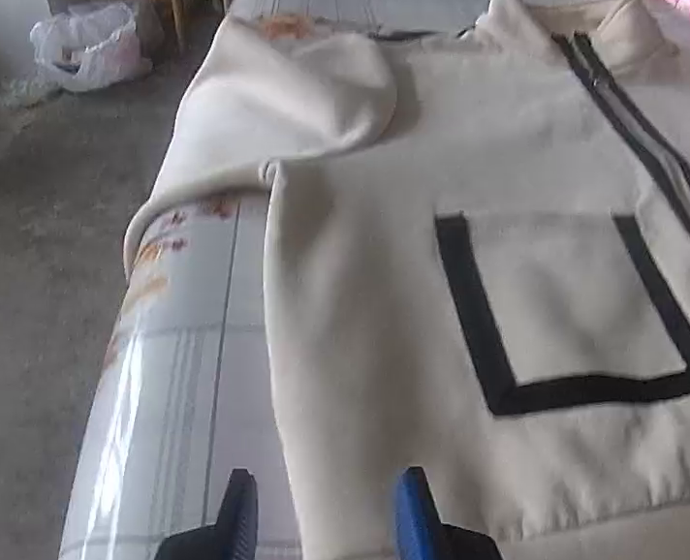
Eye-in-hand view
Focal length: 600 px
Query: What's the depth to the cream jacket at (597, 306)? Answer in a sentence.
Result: It's roughly 263 mm from the lens.
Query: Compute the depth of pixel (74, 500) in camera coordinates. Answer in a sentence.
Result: Pixel (74, 500) sits about 203 mm away.
